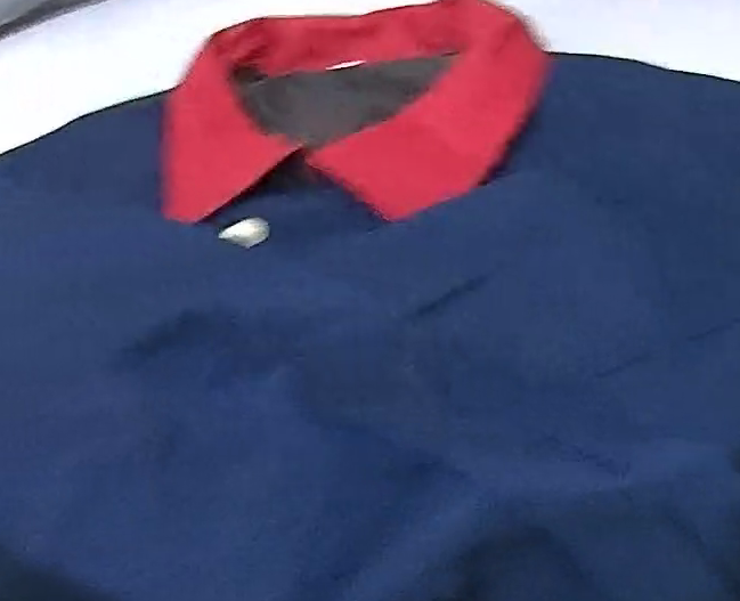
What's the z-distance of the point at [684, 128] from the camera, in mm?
252 millimeters.
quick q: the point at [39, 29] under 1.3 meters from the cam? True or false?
True.
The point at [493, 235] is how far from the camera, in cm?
22.4 centimeters.
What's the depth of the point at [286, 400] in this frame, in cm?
19.7 centimeters.
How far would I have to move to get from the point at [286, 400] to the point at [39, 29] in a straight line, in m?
0.611 meters.
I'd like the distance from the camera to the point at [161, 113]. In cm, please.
34.1 centimeters.
